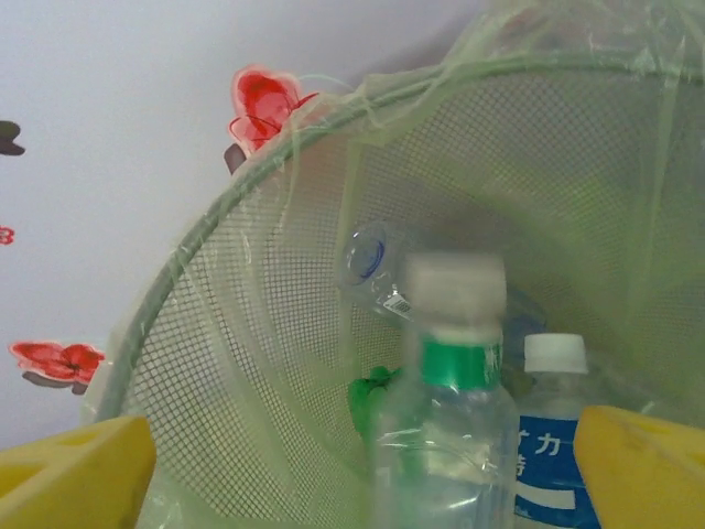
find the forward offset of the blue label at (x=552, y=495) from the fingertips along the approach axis 62 millimetres.
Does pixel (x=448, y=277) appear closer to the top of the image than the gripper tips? Yes.
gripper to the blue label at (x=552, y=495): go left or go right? Right.
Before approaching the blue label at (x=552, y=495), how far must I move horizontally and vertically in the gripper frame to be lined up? Right by 87 millimetres, down by 103 millimetres.
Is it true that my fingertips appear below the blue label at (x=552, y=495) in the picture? No.
